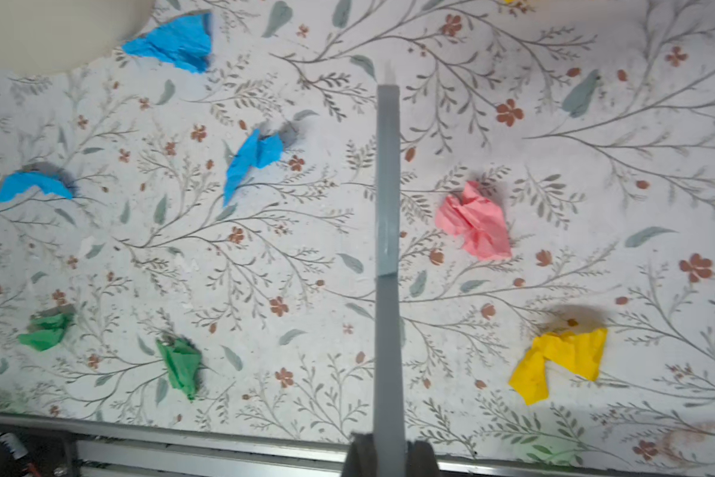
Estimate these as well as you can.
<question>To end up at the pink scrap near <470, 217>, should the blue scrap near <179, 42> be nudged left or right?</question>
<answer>right</answer>
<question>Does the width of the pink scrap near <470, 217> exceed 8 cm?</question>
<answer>no</answer>
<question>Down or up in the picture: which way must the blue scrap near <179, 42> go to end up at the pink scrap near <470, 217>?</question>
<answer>down</answer>
